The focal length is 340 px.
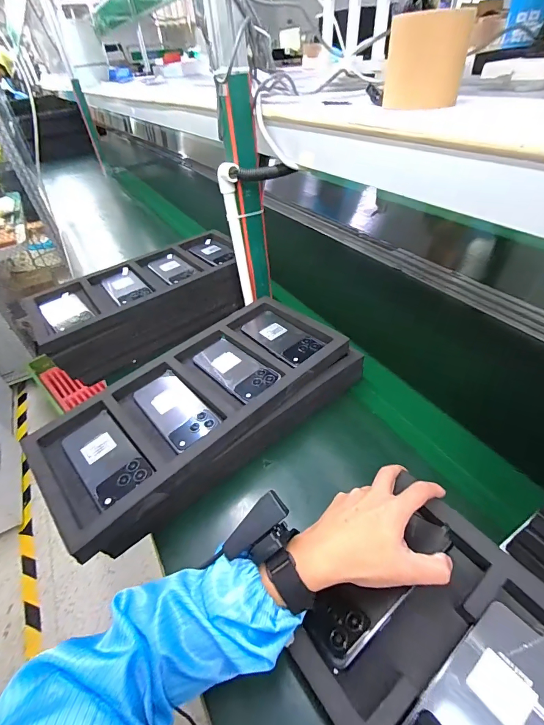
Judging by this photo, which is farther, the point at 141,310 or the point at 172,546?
the point at 141,310

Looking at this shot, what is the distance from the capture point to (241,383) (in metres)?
0.521

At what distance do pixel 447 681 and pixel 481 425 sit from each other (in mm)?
439

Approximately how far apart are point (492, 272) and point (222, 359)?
0.958m

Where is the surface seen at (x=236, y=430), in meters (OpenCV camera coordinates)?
(-0.048, 0.093, 0.465)

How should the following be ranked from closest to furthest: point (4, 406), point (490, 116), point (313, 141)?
point (490, 116)
point (313, 141)
point (4, 406)

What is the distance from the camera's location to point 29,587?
1061mm

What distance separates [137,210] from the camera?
1.504m

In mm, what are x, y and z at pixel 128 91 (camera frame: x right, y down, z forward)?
(-608, -1151, 1450)

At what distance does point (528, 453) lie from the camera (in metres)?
0.562

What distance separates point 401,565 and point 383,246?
86.5cm

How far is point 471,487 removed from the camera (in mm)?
472

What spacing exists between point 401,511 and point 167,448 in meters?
0.289

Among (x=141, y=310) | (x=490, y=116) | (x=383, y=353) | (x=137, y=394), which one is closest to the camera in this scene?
(x=490, y=116)

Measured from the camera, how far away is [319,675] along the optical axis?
11.74 inches

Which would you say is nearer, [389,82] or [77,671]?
[77,671]

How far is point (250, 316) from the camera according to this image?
0.645m

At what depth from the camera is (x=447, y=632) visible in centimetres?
31.7

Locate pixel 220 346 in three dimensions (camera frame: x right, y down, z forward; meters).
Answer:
(-0.088, -0.028, 0.588)

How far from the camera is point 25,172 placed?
1.257m

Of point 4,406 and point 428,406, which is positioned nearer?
point 428,406

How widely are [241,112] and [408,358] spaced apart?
1.827ft

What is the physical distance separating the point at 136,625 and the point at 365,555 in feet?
0.683
